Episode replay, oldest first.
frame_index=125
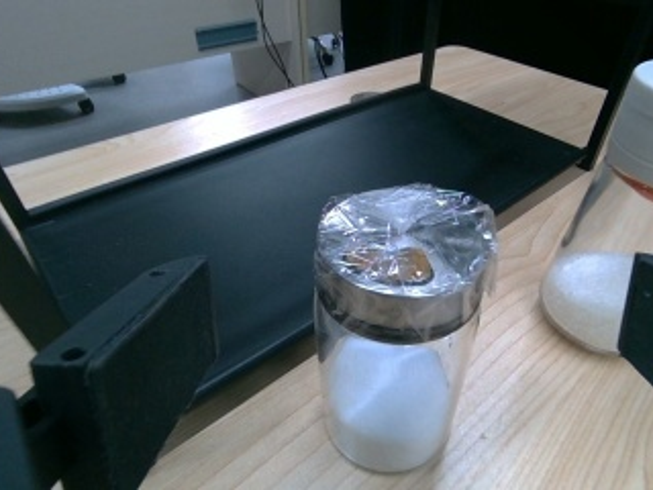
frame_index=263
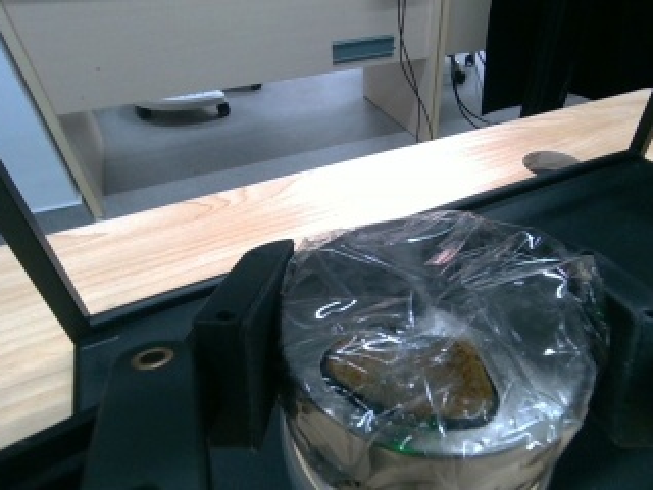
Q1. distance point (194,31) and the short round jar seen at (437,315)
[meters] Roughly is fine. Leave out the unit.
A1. 1.41

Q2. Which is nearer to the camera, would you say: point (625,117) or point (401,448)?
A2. point (401,448)

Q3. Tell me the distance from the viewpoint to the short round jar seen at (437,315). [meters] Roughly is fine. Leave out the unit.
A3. 0.07

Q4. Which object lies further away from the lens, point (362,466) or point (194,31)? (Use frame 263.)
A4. point (194,31)

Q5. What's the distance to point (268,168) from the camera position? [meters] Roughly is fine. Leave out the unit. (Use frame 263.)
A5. 1.70

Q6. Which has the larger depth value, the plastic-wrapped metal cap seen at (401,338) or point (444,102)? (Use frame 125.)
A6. point (444,102)

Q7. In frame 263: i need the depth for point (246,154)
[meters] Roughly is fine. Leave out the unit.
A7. 1.81

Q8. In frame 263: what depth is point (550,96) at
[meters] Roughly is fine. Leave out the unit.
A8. 1.20

